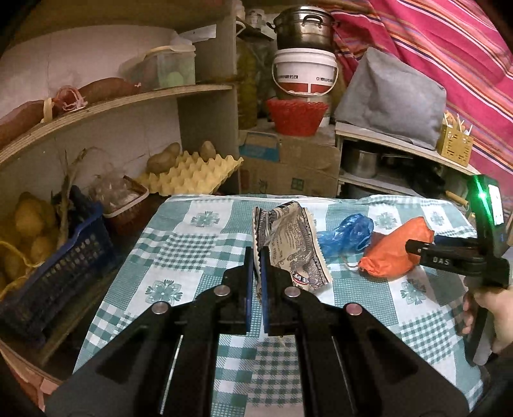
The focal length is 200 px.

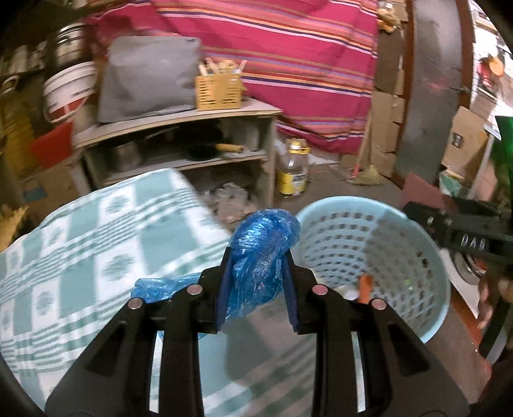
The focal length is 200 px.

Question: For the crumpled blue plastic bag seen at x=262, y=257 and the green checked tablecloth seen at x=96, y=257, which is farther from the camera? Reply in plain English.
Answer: The green checked tablecloth sits farther back.

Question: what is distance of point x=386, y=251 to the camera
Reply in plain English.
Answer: Depth: 0.297 m.

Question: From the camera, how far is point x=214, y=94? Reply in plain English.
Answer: Roughly 0.592 m from the viewpoint.

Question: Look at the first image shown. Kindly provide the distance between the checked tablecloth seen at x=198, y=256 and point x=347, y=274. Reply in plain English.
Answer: That's roughly 0.194 m.

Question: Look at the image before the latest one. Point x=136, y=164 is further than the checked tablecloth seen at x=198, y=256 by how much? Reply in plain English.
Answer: 0.314 m, approximately.

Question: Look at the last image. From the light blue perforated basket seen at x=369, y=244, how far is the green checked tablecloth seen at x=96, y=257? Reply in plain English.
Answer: Roughly 0.454 m.

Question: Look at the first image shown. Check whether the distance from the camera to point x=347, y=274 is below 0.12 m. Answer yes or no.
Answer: no

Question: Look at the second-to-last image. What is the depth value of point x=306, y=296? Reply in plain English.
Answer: 0.070 m or so.

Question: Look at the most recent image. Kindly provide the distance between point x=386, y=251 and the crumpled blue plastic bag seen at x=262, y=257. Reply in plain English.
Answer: Somewhere around 0.310 m.

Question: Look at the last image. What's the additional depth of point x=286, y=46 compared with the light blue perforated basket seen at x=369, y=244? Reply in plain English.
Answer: 0.472 m, approximately.

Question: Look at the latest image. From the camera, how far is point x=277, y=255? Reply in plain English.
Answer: That's 0.106 m.

